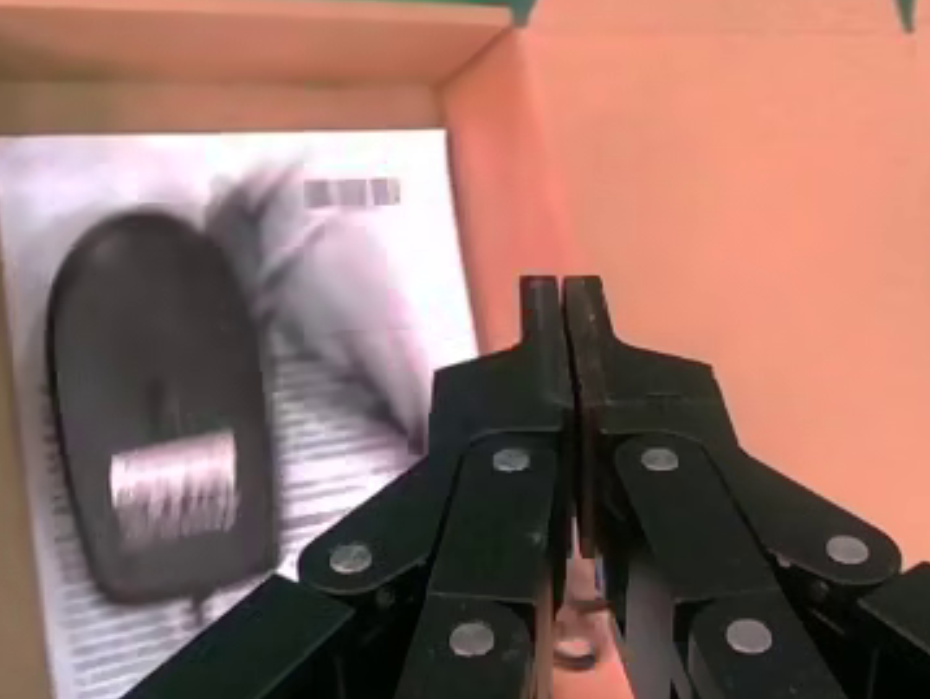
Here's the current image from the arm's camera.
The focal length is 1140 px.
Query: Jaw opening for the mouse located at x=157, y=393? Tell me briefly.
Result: Best guess: 59 mm.
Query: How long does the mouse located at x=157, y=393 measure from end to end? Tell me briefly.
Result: I'd put the mouse located at x=157, y=393 at 111 mm.
